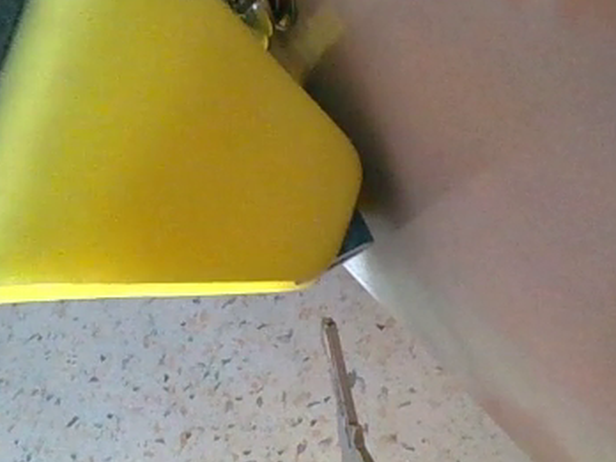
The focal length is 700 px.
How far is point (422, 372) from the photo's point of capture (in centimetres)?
16.9

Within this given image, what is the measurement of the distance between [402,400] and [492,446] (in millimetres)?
26

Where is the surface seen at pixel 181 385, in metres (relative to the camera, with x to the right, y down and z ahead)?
(-0.037, 0.046, 0.205)

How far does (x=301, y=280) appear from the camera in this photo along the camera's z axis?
0.076 m

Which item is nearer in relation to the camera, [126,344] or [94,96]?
[94,96]

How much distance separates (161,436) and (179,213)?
0.150 meters

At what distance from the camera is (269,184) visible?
0.069 metres

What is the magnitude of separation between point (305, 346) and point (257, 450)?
0.031 metres

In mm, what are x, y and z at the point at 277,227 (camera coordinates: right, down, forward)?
(-3, 0, 71)

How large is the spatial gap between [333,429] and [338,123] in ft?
0.339

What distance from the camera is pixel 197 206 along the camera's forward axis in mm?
64

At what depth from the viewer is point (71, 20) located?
56mm

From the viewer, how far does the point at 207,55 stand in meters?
0.063

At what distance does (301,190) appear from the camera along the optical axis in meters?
0.072

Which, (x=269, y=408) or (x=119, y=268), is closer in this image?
(x=119, y=268)

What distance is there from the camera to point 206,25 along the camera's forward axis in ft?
0.204

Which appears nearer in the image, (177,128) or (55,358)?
(177,128)
